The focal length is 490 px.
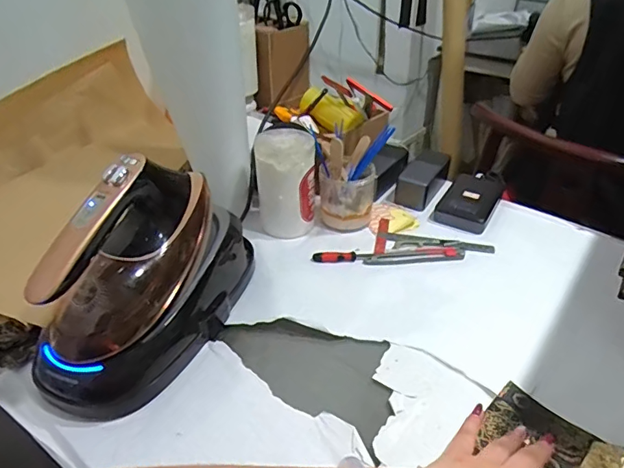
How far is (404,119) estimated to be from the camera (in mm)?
1665

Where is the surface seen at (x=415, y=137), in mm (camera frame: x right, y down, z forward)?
(373, -347, 1750)

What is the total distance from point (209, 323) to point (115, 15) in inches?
21.42

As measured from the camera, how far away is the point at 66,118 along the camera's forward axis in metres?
0.766

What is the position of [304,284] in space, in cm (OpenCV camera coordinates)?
(-1.0, 6.7, 64.2)

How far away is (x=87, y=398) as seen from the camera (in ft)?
1.598

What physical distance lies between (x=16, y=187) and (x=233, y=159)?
326mm

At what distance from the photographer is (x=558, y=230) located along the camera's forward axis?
73.0 centimetres

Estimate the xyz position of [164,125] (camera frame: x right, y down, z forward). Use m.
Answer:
(-0.279, -0.205, 0.918)

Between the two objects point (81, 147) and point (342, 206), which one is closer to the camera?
point (342, 206)

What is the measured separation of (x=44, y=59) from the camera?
67.8 cm

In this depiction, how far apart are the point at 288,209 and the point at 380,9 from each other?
0.831 metres

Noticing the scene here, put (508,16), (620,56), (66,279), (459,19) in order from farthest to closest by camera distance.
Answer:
(508,16)
(459,19)
(620,56)
(66,279)

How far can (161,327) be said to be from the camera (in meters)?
0.509

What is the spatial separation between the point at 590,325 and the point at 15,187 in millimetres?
804

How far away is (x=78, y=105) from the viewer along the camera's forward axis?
2.535 feet

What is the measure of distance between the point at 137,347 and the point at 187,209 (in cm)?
15.6

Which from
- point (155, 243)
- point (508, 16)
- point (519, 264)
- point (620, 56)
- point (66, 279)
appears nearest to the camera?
point (66, 279)

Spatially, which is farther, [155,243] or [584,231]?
[584,231]

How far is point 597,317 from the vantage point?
0.580 metres

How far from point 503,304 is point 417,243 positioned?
0.511 ft

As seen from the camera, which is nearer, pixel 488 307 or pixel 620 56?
pixel 488 307

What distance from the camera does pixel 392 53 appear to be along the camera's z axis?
1.393 m
